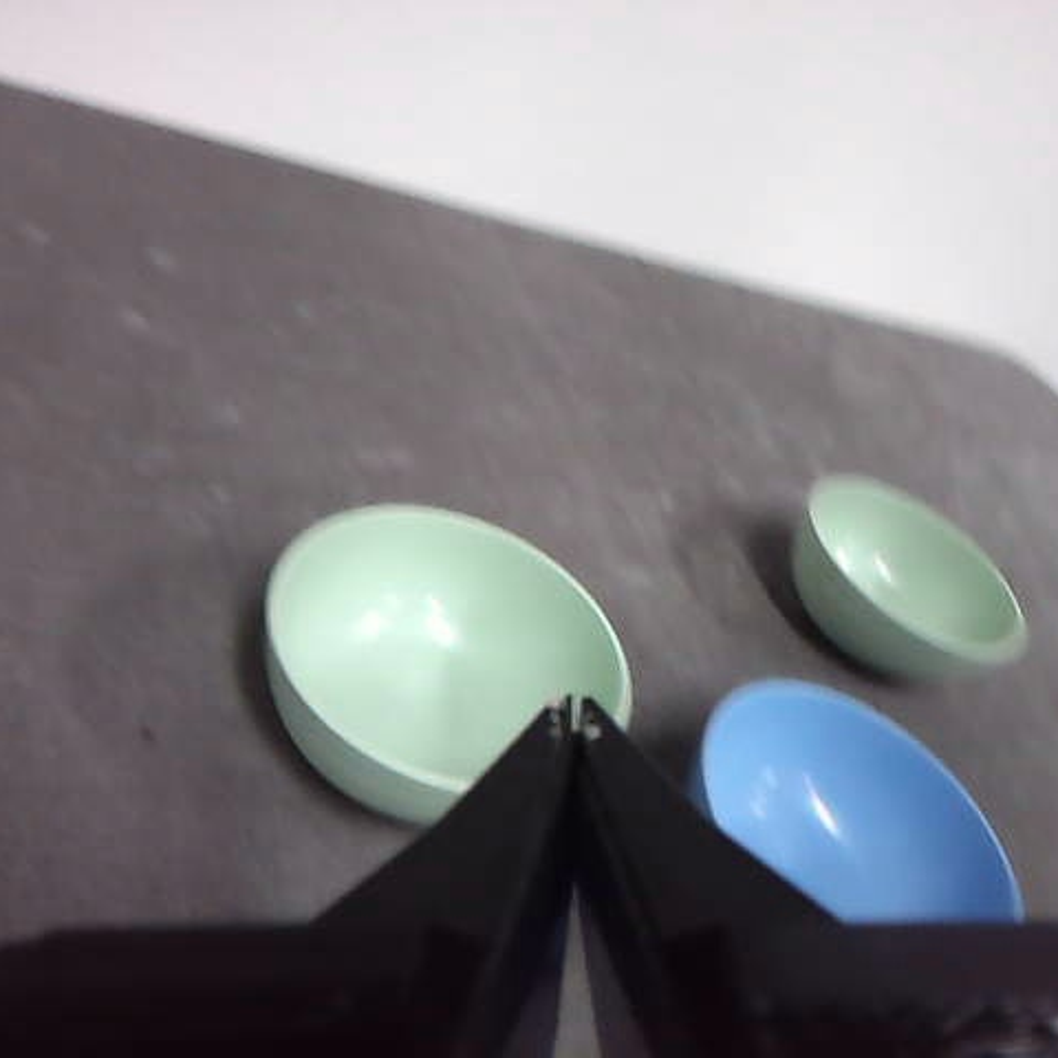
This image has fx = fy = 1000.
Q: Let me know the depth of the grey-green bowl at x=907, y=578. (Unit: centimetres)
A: About 61.1 cm
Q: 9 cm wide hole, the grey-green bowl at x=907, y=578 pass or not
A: No
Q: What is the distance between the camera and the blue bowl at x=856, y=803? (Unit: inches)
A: About 17.0 in
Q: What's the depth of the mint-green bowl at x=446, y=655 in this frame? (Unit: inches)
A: About 16.5 in
